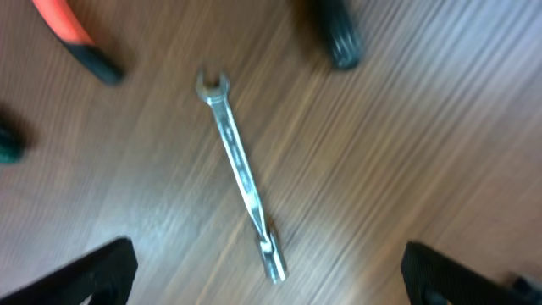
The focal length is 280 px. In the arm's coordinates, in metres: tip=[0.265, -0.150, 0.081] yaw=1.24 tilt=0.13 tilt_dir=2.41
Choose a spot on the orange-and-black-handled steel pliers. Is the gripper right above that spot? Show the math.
Orange-and-black-handled steel pliers: pixel (69, 37)
Going straight down, the gripper lands at: (261, 160)
Gap right in the picture ≈ -0.102 m
Gap up in the picture ≈ 0.076 m
Picture right, in the arm's axes = (cos(yaw), sin(yaw)) = (cos(1.24), sin(1.24)) = (0.325, 0.946)
Picture up, in the arm's axes = (-sin(yaw), cos(yaw)) = (-0.946, 0.325)
Move = gap right * picture right + gap up * picture up = -0.102 * (0.325, 0.946) + 0.076 * (-0.946, 0.325) = (-0.105, -0.072) m
Goal = tip + move = (0.265, -0.150) + (-0.105, -0.072) = (0.160, -0.222) m
Distance to move = sqrt((-0.105)^2 + (-0.072)^2) = 0.127 m
Lined up (within 0.02 m)? 0.127 >= 0.02, so no
